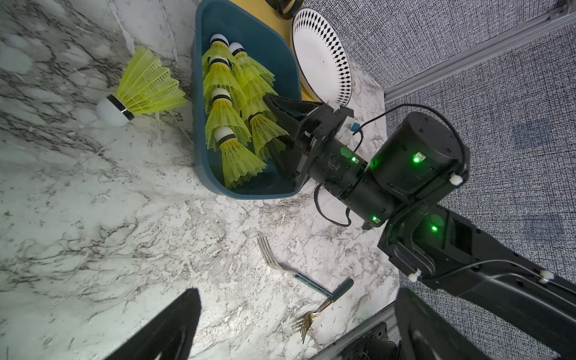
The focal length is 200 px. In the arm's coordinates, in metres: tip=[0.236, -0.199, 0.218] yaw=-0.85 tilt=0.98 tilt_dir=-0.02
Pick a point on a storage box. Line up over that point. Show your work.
Storage box: pixel (243, 34)
Going straight down, the gripper lands at: (171, 254)
Offset right in the image ≈ 0.057 m
Offset up in the image ≈ 0.297 m
Image right, in the arm's axes = (cos(yaw), sin(yaw)) = (cos(-0.85), sin(-0.85)) = (0.660, -0.751)
Image up, in the arm's axes = (-sin(yaw), cos(yaw)) = (0.751, 0.660)
Move = offset right * image right + offset up * image up = 0.057 * (0.660, -0.751) + 0.297 * (0.751, 0.660) = (0.261, 0.153) m
New position = tip + move = (0.236, -0.199) + (0.261, 0.153) = (0.497, -0.046) m
Length of the move = sqrt(0.261^2 + 0.153^2) = 0.303 m
Lined up already (within 0.02 m)? 0.303 >= 0.02, so no
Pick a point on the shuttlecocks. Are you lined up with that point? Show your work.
Shuttlecocks: pixel (227, 103)
Going straight down, the gripper lands at: (171, 254)
Offset right in the image ≈ 0.036 m
Offset up in the image ≈ 0.181 m
Image right, in the arm's axes = (cos(yaw), sin(yaw)) = (cos(-0.85), sin(-0.85)) = (0.660, -0.751)
Image up, in the arm's axes = (-sin(yaw), cos(yaw)) = (0.751, 0.660)
Move = offset right * image right + offset up * image up = 0.036 * (0.660, -0.751) + 0.181 * (0.751, 0.660) = (0.160, 0.092) m
New position = tip + move = (0.236, -0.199) + (0.160, 0.092) = (0.396, -0.107) m
Length of the move = sqrt(0.160^2 + 0.092^2) = 0.185 m
Lined up (within 0.02 m)? 0.185 >= 0.02, so no
